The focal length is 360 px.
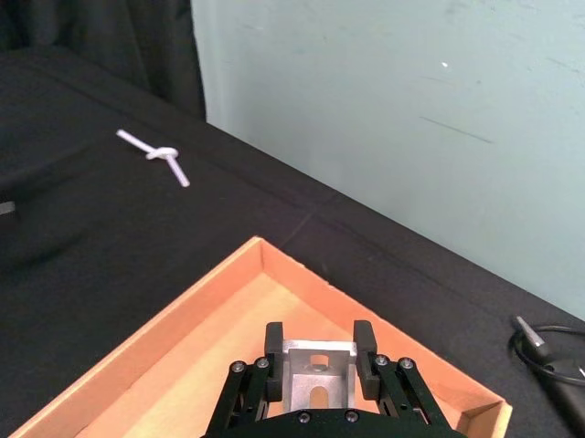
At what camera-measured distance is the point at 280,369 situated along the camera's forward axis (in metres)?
0.14

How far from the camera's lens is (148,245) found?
325 mm

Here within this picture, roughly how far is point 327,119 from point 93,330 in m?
0.58

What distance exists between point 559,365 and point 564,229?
0.41 meters

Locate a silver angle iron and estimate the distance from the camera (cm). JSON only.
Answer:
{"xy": [316, 377], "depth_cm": 16.3}

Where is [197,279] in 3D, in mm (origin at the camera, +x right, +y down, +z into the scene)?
(-79, 51, 303)

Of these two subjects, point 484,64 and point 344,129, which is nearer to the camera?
point 484,64

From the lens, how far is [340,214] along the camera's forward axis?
0.36 metres

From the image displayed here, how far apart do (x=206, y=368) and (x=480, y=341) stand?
20.7 cm

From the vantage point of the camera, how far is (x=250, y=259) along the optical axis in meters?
0.29

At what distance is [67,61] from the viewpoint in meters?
0.57

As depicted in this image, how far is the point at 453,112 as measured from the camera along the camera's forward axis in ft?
1.84

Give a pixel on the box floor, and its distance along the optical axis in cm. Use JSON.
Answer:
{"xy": [164, 365], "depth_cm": 24.9}

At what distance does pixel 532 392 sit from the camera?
0.25m

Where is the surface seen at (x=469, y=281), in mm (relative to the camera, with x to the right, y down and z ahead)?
(155, 54, 313)

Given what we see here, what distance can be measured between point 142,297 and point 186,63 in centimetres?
57.4

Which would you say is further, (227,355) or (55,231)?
(55,231)

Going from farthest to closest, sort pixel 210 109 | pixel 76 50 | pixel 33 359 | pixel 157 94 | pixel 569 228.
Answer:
1. pixel 210 109
2. pixel 157 94
3. pixel 76 50
4. pixel 569 228
5. pixel 33 359

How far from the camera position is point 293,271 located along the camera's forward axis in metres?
0.28
